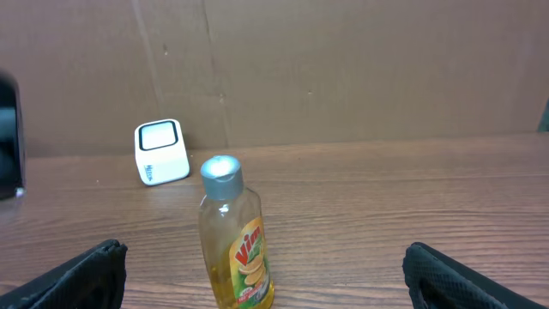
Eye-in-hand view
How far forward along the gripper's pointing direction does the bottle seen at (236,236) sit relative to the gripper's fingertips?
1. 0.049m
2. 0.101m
2
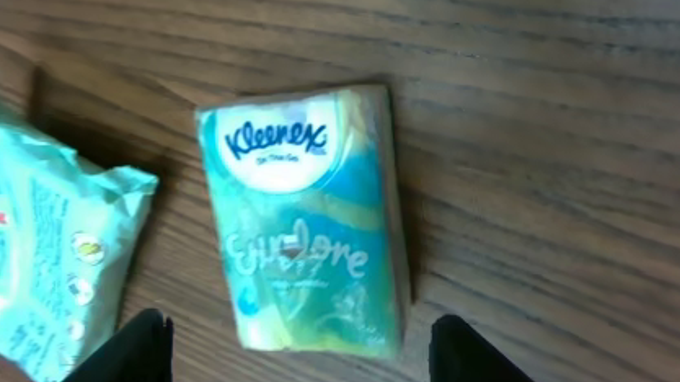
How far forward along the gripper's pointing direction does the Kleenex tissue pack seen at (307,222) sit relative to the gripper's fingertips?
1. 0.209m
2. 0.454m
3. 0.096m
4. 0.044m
4
